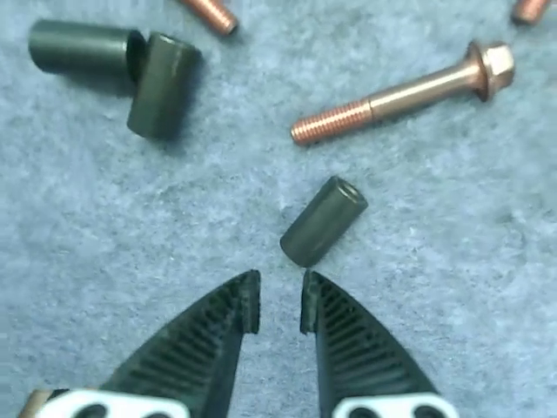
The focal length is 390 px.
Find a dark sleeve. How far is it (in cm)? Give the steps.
Pixel: (324, 220)
Edges: (289, 258), (354, 186)
Apparent span = sqrt((354 - 289)^2 + (258 - 186)^2) = 97 px
Actual span ≈ 3.8 cm
Distance = focal length * actual span / apparent span = 390 * 3.8 / 97 = 15.3 cm
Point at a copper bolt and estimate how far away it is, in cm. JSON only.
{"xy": [405, 91], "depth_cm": 13.4}
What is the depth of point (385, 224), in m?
0.16
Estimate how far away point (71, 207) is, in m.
0.17
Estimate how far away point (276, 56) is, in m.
0.14
